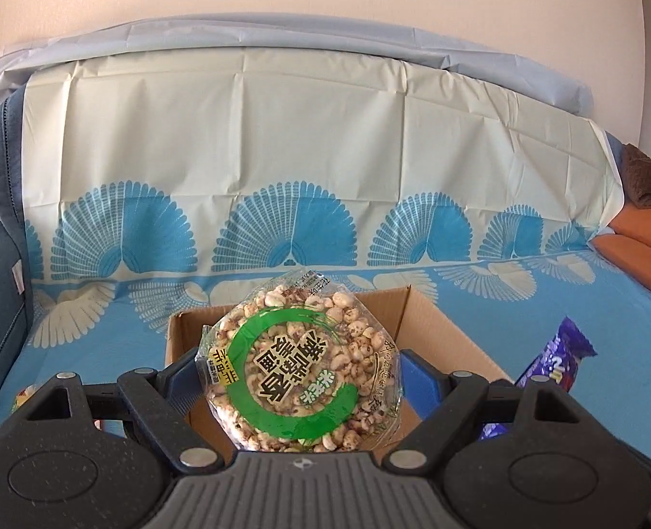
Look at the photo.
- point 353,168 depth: 64.6 cm.
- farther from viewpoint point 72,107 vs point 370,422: Point 72,107.
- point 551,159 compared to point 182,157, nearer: Point 182,157.
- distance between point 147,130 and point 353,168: 37.3 cm.
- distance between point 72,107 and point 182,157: 22.4 cm.
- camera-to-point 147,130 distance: 50.2 cm.
